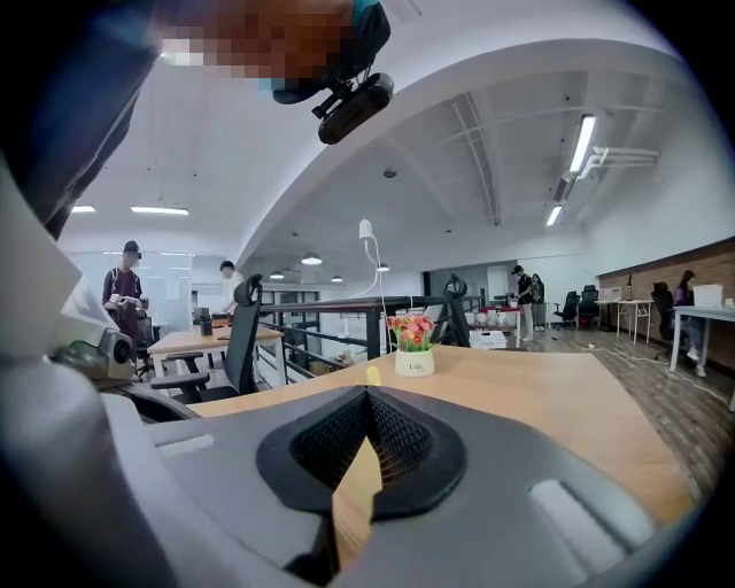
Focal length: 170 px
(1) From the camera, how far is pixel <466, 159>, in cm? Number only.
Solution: 239.2
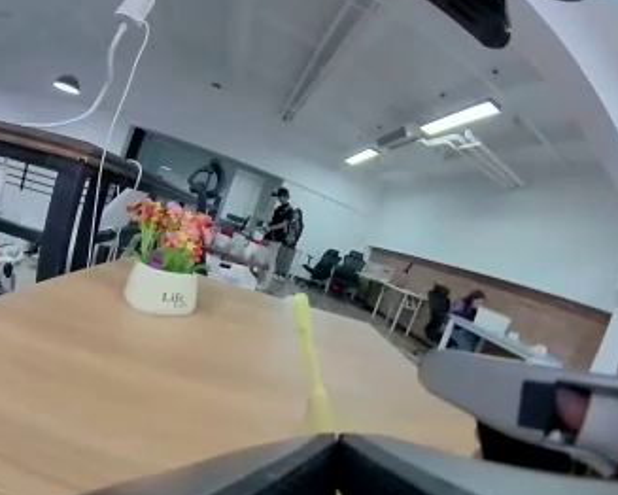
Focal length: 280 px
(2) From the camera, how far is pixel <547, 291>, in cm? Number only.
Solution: 261.6
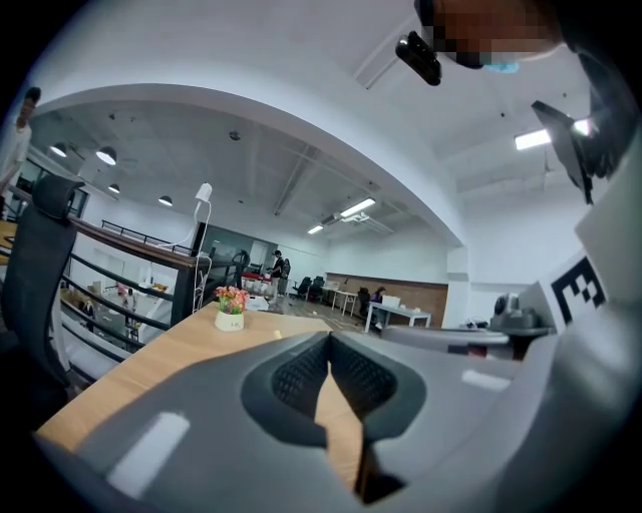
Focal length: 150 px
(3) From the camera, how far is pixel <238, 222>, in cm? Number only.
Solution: 497.4
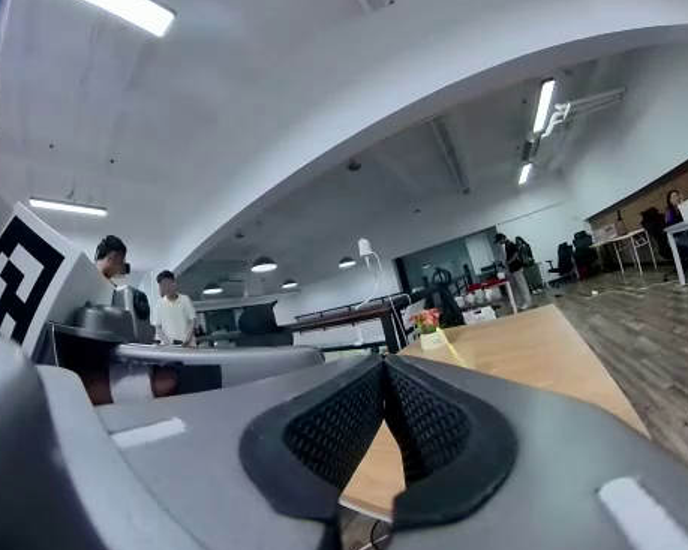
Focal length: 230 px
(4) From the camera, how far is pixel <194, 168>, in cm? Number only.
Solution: 273.2
